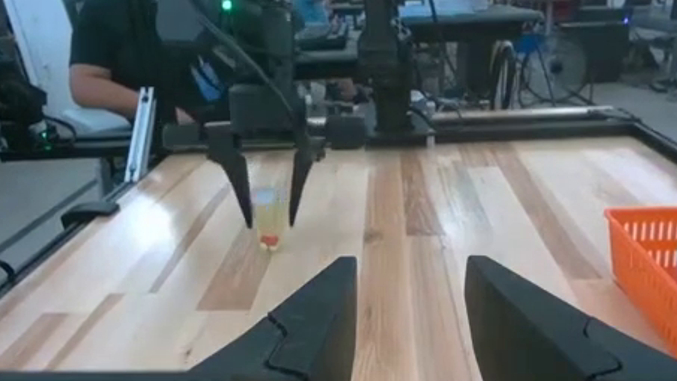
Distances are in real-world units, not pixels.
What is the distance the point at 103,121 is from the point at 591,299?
0.80 m

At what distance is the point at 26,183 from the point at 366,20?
10.310 ft

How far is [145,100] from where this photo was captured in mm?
736

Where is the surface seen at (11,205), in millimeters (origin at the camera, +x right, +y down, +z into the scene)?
(-1822, 83, 2792)

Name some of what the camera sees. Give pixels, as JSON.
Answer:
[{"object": "person", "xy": [100, 38]}]

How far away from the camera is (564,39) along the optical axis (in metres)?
3.31

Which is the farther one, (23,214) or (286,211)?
(23,214)

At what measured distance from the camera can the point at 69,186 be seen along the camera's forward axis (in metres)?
3.01

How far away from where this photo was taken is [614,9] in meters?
3.22

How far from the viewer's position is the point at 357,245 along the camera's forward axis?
478 mm

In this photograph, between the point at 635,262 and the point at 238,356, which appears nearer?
the point at 238,356

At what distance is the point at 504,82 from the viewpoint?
1.76 meters

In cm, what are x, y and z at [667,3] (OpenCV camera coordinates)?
(243.5, -138.3, 341.5)

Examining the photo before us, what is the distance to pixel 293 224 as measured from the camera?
53.1cm

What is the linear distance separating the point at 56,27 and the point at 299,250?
12.409ft

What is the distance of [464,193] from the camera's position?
574 mm

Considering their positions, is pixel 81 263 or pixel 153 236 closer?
pixel 81 263

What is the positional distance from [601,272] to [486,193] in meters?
0.19
